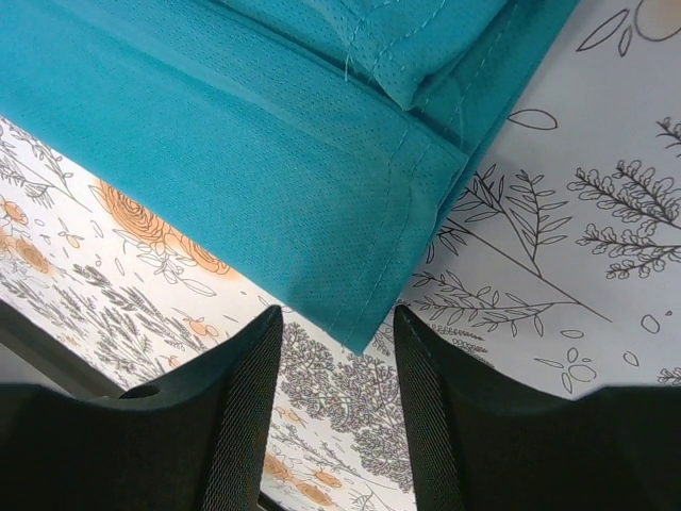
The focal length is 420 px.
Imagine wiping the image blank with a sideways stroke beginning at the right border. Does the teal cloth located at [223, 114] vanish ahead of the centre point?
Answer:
no
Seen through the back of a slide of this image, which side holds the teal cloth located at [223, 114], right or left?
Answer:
right
